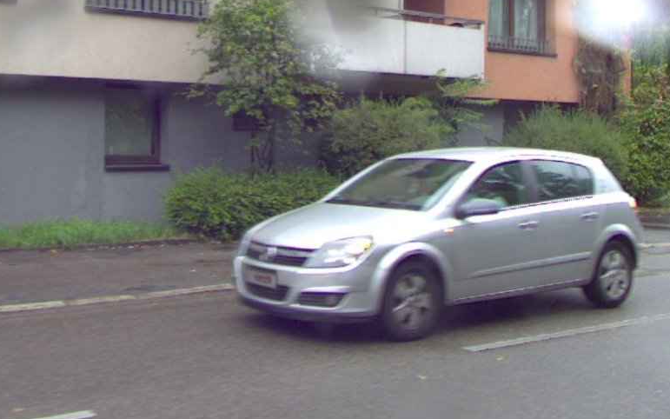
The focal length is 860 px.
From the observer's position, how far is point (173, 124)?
1401 centimetres

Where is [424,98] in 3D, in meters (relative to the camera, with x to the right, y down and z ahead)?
(1.55, -1.90, 15.54)

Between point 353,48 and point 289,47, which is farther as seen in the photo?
point 353,48

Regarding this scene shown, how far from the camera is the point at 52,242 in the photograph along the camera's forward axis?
10839 millimetres

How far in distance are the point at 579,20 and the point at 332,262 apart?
15.7m

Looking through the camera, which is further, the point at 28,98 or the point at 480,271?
the point at 28,98

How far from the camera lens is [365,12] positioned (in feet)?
49.0

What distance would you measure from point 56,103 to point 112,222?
2215mm

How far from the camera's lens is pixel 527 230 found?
7.81 metres

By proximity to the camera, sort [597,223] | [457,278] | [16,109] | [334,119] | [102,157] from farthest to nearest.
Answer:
1. [334,119]
2. [102,157]
3. [16,109]
4. [597,223]
5. [457,278]

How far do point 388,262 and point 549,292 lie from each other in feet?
9.37

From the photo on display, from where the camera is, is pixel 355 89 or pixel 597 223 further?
pixel 355 89

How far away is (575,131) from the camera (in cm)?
1765

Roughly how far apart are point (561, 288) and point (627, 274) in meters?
0.62

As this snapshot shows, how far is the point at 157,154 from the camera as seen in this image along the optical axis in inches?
552

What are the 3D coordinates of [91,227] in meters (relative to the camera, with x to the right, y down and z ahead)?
(-3.32, 0.25, 11.40)

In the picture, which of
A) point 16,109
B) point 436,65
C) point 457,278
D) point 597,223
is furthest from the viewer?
point 436,65

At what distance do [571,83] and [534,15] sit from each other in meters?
1.75

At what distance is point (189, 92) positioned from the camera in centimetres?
1408

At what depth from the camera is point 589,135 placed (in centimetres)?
1786

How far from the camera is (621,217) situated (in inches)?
345

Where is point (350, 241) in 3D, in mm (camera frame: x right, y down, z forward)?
(101, 233, 6901)

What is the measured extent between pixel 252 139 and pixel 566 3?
9.28 metres
